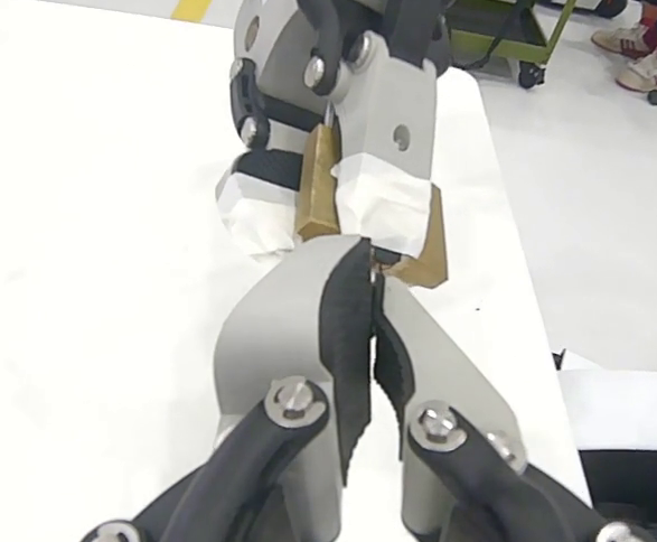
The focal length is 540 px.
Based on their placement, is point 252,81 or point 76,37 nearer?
point 252,81

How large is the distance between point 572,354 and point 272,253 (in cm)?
116.6

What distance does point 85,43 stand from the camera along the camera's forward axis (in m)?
0.589

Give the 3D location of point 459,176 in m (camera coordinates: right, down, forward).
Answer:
(0.132, -0.096, 0.536)

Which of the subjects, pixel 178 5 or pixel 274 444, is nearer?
pixel 274 444

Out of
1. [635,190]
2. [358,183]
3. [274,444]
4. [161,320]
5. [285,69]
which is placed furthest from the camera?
[635,190]

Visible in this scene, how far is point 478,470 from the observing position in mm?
76

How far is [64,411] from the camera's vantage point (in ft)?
1.108

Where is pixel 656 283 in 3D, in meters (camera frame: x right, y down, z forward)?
(0.886, 0.034, 1.358)

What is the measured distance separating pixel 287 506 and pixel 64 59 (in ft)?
1.972

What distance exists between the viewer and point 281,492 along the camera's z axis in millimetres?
80

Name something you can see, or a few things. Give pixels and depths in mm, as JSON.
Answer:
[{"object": "brass lock", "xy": [315, 194], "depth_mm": 131}, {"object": "key", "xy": [382, 261], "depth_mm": 127}]

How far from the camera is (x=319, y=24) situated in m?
0.134

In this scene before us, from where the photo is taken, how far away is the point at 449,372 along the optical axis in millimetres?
98

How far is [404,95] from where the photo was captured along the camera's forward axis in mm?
129

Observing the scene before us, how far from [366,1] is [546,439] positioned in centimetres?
32.7

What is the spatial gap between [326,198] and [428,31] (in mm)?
49

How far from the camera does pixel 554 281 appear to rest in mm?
1309
